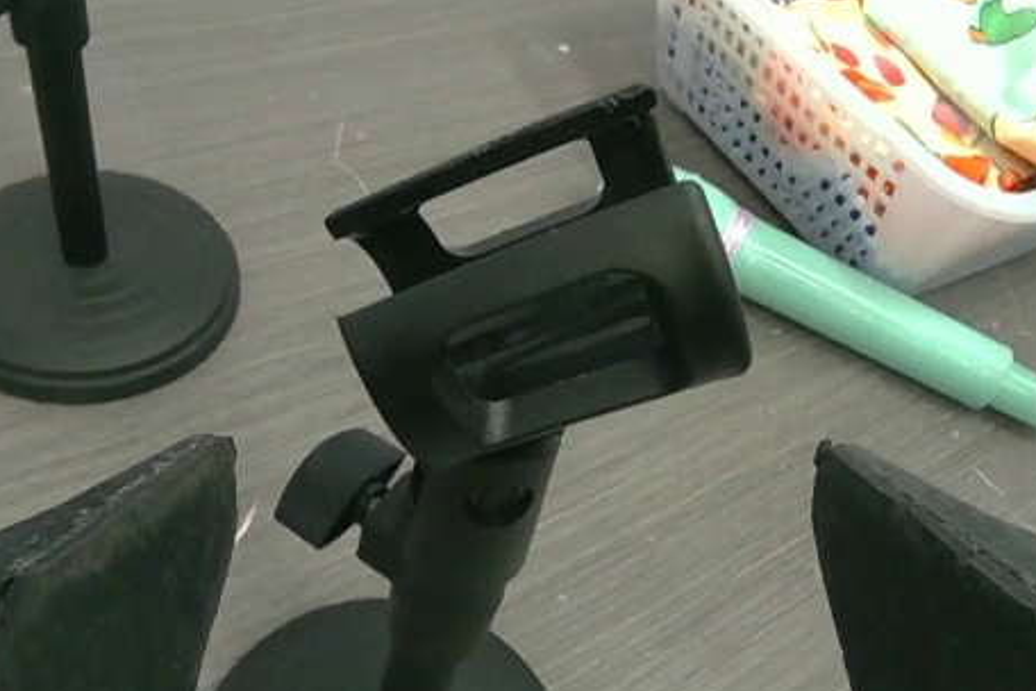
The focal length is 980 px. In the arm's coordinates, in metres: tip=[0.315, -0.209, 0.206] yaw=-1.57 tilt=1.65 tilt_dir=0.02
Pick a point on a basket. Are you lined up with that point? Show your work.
Basket: pixel (871, 198)
Where the gripper would land if it went straight down: (522, 467)
Error right in the picture ~ 0.174 m
Error up in the picture ~ 0.256 m
Picture right, in the arm's axes = (cos(yaw), sin(yaw)) = (cos(-1.57), sin(-1.57)) = (0.001, -1.000)
Picture up, in the arm's axes = (-sin(yaw), cos(yaw)) = (1.000, 0.001)
Move = error right * picture right + error up * picture up = 0.174 * (0.001, -1.000) + 0.256 * (1.000, 0.001) = (0.256, -0.174) m
New position = tip + move = (0.315, -0.209) + (0.256, -0.174) = (0.571, -0.383) m
Distance to move = sqrt(0.256**2 + (-0.174)**2) = 0.310 m
Lined up (within 0.02 m)? 0.310 >= 0.02, so no
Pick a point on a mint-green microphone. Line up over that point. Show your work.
Mint-green microphone: pixel (791, 278)
Where the gripper would land if it went straight down: (522, 467)
Error right in the picture ~ 0.147 m
Error up in the picture ~ 0.236 m
Picture right, in the arm's axes = (cos(yaw), sin(yaw)) = (cos(-1.57), sin(-1.57)) = (0.001, -1.000)
Picture up, in the arm's axes = (-sin(yaw), cos(yaw)) = (1.000, 0.001)
Move = error right * picture right + error up * picture up = 0.147 * (0.001, -1.000) + 0.236 * (1.000, 0.001) = (0.236, -0.147) m
New position = tip + move = (0.315, -0.209) + (0.236, -0.147) = (0.551, -0.356) m
Distance to move = sqrt(0.236**2 + (-0.147)**2) = 0.278 m
Already lined up (within 0.02 m)? 0.278 >= 0.02, so no
